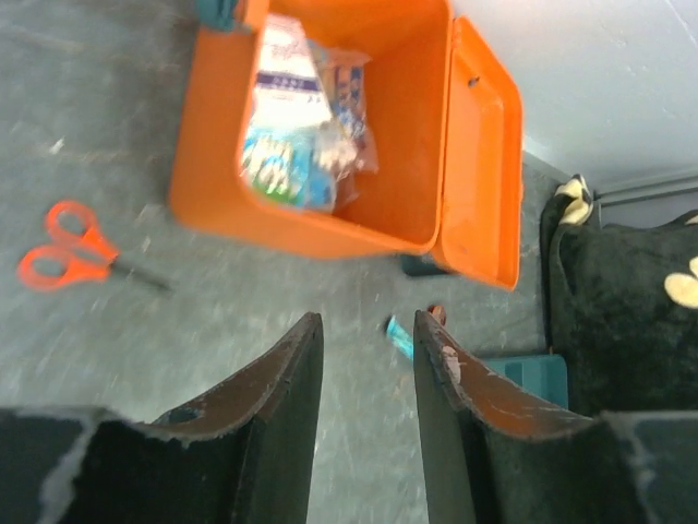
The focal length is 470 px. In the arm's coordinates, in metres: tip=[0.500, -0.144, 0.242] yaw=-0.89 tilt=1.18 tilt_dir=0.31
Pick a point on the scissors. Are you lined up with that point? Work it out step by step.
Scissors: at (81, 251)
Spot straight below the gripper: (148, 333)
Offset right in the image ≈ -0.045 m
Offset up in the image ≈ 0.051 m
Image right, in the arm's axes = (cos(yaw), sin(yaw)) = (cos(-0.89), sin(-0.89)) = (0.629, -0.777)
Image up, in the arm's axes = (-sin(yaw), cos(yaw)) = (0.777, 0.629)
Move = offset right * image right + offset up * image up = -0.045 * (0.629, -0.777) + 0.051 * (0.777, 0.629) = (0.011, 0.067) m
New position = tip + move = (0.500, -0.144) + (0.011, 0.067) = (0.511, -0.077) m
Length of the move = sqrt(0.011^2 + 0.067^2) = 0.068 m
Lined up (within 0.02 m)? 0.068 >= 0.02, so no
